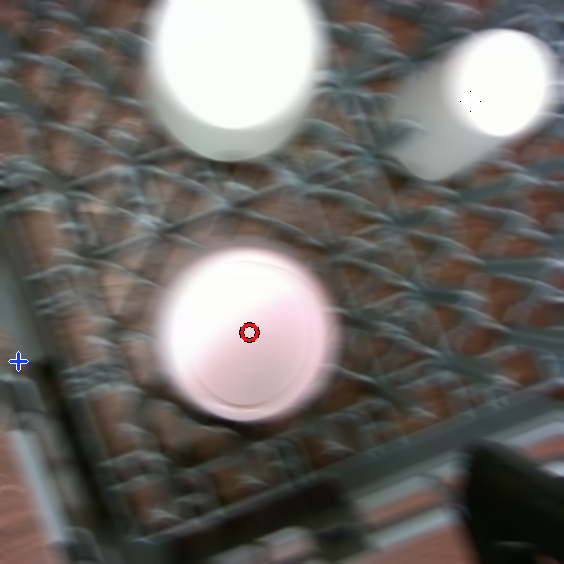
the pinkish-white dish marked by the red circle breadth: 103 mm.
